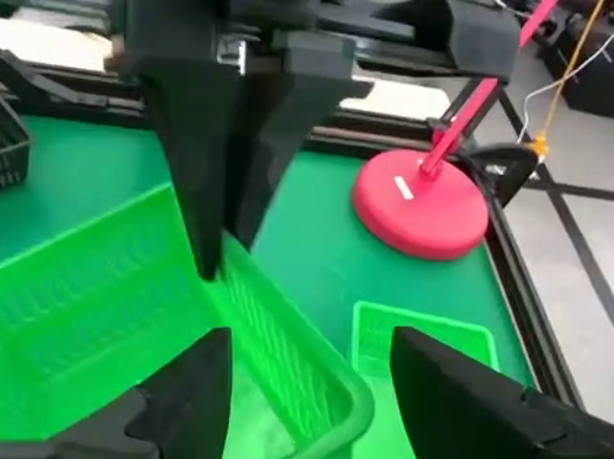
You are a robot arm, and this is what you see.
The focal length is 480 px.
Q: Does a move to the right take the gripper away from the corner green basket at <54, 328>?
A: yes
Q: moving the gripper 15 cm forward: do the fingertips end up short of the corner green basket at <54, 328>?
A: no
